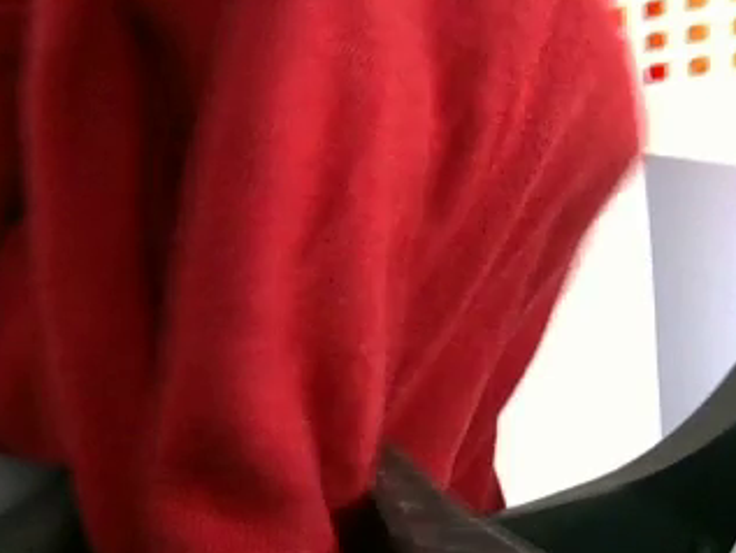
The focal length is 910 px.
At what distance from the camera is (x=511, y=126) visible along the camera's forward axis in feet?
0.404

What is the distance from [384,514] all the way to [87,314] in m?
0.040

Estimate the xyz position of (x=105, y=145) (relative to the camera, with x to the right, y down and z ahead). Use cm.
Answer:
(-2.8, -1.4, 9.5)

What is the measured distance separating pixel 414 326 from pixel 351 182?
29mm

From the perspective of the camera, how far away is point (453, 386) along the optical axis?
0.131 m

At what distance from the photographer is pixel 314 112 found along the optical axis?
9.2 centimetres

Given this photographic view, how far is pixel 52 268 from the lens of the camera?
94 millimetres

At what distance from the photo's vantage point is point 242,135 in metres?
0.089

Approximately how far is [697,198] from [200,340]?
58.3 cm

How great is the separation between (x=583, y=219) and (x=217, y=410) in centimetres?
8.1

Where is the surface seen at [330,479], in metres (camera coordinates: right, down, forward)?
(-0.004, 0.022, 0.097)

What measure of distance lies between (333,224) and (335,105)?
0.039 ft

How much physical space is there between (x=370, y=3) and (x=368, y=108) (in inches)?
0.41

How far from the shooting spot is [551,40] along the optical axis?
5.03 inches

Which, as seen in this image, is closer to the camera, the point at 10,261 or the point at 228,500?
the point at 228,500

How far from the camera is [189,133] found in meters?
0.096

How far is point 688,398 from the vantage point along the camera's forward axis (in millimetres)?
648

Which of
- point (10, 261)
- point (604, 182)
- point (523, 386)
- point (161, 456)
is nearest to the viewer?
point (161, 456)

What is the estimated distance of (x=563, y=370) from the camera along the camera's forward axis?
15.63 inches

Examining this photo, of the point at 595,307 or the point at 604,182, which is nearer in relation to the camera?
the point at 604,182

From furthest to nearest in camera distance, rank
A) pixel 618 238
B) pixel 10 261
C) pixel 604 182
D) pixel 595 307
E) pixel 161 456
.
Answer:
1. pixel 618 238
2. pixel 595 307
3. pixel 604 182
4. pixel 10 261
5. pixel 161 456

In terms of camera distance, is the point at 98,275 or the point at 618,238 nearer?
the point at 98,275

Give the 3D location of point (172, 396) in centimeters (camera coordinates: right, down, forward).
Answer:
(-1.9, 1.2, 8.8)
